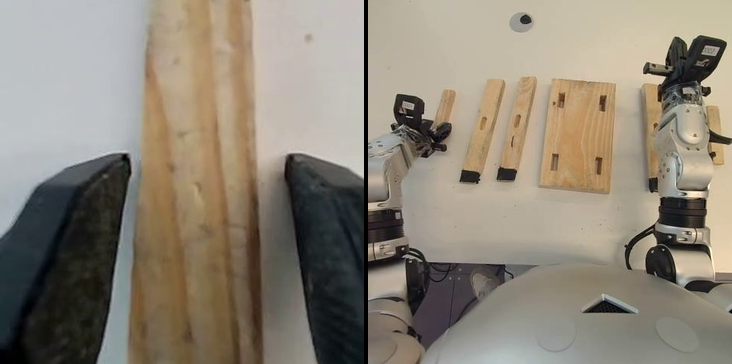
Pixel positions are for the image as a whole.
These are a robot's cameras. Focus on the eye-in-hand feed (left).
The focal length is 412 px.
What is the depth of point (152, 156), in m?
0.096
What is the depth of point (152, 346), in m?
0.084
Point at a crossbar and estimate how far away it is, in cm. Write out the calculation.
Position in the image: (200, 41)
Edge pixels: (141, 141), (255, 141)
Apparent span = 255 − 141 = 114 px
True span ≈ 2.6 cm
Depth = focal length × true span ÷ apparent span = 412 × 2.6 ÷ 114 = 9.4 cm
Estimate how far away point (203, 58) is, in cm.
10.0
